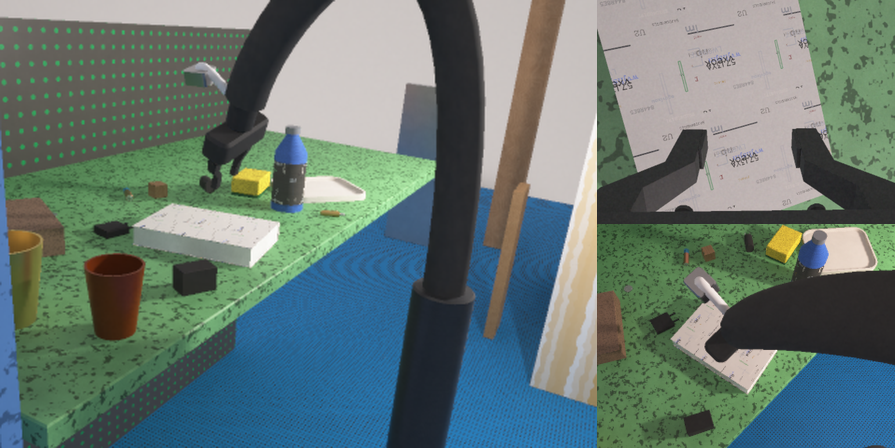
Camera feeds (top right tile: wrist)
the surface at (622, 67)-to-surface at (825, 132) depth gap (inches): 1.5
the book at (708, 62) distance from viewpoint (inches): 9.1
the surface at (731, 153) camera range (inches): 9.4
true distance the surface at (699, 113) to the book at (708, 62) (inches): 1.4
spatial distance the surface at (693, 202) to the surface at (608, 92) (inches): 4.0
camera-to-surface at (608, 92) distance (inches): 9.7
